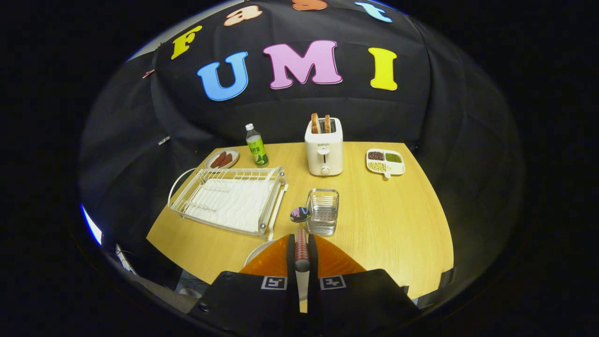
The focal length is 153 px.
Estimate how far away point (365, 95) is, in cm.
61.2
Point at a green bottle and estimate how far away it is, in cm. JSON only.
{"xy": [257, 145], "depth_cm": 55.9}
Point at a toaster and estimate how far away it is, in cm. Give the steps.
Pixel: (323, 145)
Edges: (306, 147), (342, 145)
Span in pixels = sqrt((342 - 306)^2 + (147 - 145)^2) = 36 px
Real span: about 11.4 cm
Depth = focal length * real span / span in pixels = 153 * 11.4 / 36 = 48.5 cm
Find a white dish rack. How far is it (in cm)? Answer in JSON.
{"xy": [229, 198], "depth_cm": 49.9}
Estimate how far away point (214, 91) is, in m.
0.61
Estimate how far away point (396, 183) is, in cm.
45.2
